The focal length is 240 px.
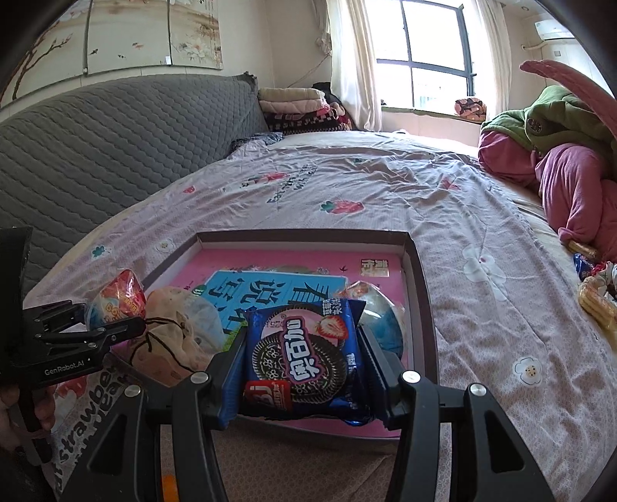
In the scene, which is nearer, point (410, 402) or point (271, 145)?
point (410, 402)

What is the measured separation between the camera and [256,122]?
147.2cm

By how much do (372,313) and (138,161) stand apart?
966 mm

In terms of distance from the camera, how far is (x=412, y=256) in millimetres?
230

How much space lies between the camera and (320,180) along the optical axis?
0.528 m

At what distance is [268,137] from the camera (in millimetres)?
1289

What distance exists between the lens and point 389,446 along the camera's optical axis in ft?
0.302

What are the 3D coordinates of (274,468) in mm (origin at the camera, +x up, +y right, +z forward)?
(-122, -20, 107)

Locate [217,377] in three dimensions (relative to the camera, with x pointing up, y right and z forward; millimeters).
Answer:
(-39, -32, 76)

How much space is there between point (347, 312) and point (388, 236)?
18.4cm

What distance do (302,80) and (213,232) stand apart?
2.665m

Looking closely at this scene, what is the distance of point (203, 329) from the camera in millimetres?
169

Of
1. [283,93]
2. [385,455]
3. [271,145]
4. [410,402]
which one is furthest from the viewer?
[283,93]

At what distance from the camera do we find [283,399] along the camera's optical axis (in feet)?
0.272

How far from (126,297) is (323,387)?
7.37 inches

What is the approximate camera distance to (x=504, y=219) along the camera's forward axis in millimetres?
307

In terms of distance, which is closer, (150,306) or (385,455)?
(385,455)

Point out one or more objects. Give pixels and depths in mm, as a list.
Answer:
- blue cookie pack (304, 355): 95 mm
